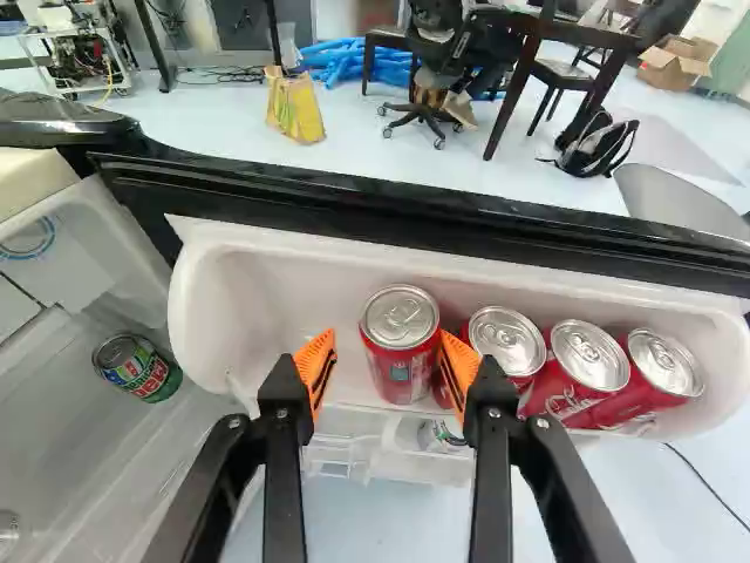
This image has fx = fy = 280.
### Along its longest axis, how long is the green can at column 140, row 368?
Around 11.9 cm

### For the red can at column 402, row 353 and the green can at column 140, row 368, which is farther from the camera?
The green can

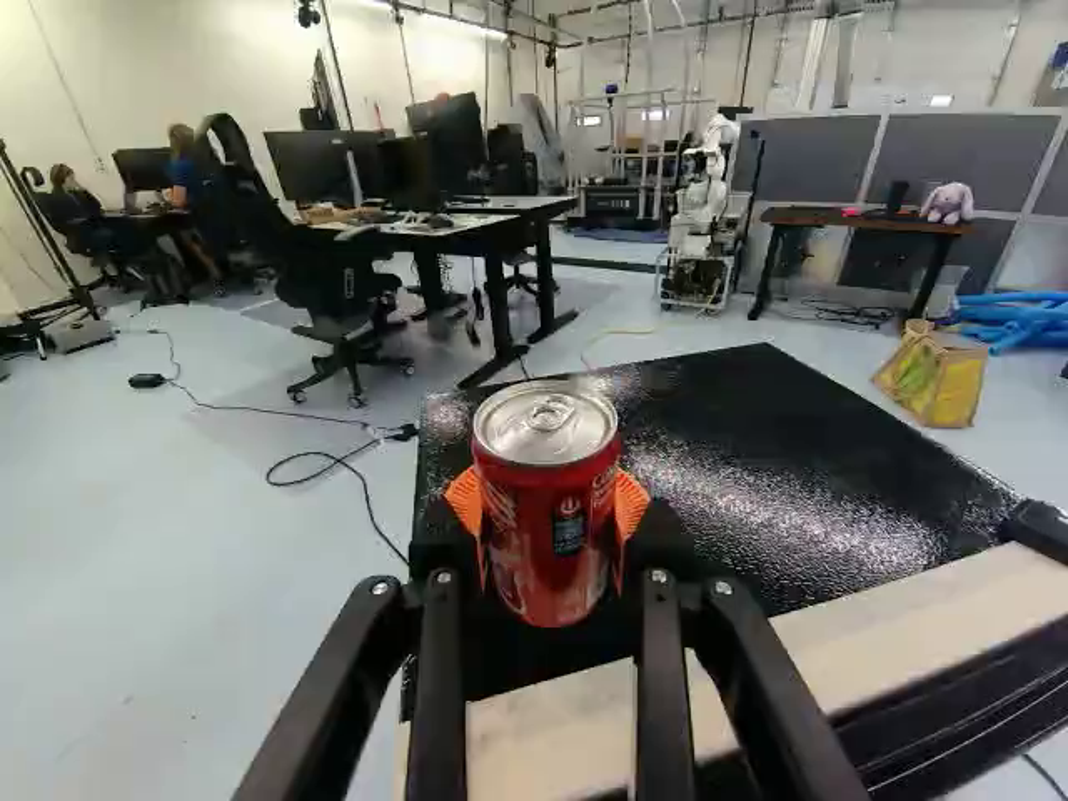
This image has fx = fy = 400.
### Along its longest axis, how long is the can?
Around 11.4 cm

